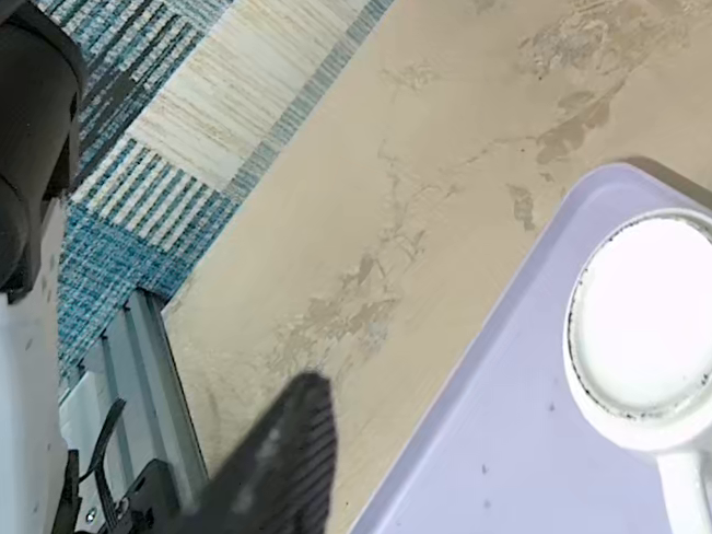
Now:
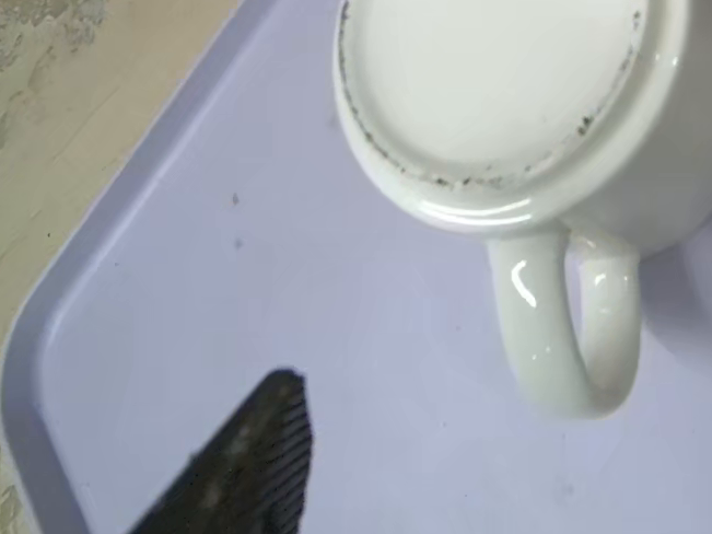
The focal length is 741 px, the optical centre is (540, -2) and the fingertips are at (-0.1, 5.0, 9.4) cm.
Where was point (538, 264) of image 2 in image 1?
[688, 473]
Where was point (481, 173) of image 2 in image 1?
[650, 410]
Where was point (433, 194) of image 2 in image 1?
[624, 424]
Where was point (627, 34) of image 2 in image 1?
out of view
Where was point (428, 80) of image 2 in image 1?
[616, 355]
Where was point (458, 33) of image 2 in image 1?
[634, 328]
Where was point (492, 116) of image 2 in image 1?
[654, 376]
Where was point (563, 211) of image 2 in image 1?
[699, 435]
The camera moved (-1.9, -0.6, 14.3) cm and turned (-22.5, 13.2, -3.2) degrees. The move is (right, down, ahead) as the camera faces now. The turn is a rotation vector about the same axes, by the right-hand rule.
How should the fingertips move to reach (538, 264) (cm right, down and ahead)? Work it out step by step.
Match in image 1: (688, 473)
Lens distortion: small, but non-square pixels can throw off triangulation
Depth by eye ≈ 14.2 cm
Right of the camera ≈ 0.0 cm
Down from the camera ≈ 4.8 cm
Offset = (right, down, depth) - fingertips = (0.0, 4.8, 14.2) - (-0.1, 5.0, 9.4) = (0.1, -0.2, 4.8) cm
Between the fingers? no
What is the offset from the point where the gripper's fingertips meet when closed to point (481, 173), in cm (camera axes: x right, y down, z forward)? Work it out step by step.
Match in image 1: (650, 410)
Lens distortion: small, but non-square pixels can throw off triangulation
Depth by eye ≈ 13.9 cm
Right of the camera ≈ -1.1 cm
Down from the camera ≈ 3.1 cm
Offset = (right, down, depth) - fingertips = (-1.1, 3.1, 13.9) - (-0.1, 5.0, 9.4) = (-1.0, -1.9, 4.5) cm
Between the fingers? no
